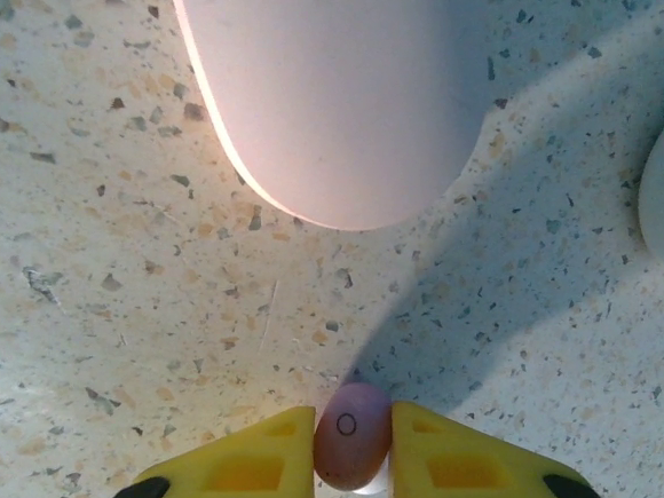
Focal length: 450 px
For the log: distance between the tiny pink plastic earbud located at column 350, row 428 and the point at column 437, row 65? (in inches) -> around 2.5 inches
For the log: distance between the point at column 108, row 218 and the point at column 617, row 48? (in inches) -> around 4.4 inches
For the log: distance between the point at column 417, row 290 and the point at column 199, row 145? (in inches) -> around 2.1 inches
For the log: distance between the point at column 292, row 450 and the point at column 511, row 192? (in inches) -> around 2.8 inches
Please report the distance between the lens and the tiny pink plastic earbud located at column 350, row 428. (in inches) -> around 3.3 inches
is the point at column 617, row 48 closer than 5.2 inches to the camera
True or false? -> true
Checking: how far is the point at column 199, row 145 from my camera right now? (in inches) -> around 3.1 inches
